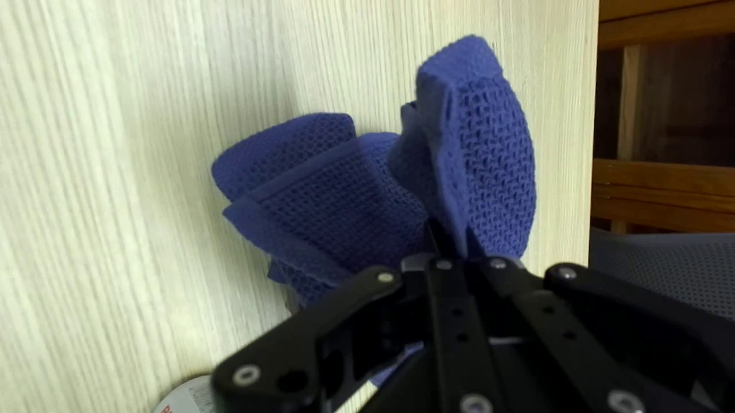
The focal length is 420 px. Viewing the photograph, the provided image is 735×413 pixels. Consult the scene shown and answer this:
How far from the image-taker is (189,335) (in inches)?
9.51

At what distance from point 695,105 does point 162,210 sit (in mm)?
1803

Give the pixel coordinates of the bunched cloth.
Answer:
(350,213)

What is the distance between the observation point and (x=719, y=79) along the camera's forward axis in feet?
5.204

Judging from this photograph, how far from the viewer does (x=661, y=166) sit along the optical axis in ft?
3.487

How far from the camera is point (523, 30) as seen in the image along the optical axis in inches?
15.67

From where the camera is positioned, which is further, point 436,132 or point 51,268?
point 51,268

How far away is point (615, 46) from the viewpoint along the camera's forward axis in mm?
1126

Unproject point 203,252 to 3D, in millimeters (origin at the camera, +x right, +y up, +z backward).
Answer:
(-96, -29, -240)

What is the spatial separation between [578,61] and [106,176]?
1.545ft

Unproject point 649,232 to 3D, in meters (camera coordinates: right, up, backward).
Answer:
(0.741, -0.083, -1.119)

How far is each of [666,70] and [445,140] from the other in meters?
1.461

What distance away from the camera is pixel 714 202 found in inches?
38.79

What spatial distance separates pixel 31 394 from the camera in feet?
0.653

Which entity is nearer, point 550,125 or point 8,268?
point 8,268

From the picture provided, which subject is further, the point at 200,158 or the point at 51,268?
the point at 200,158

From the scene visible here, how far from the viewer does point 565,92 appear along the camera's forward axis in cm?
46.2

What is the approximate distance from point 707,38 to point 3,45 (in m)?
1.260
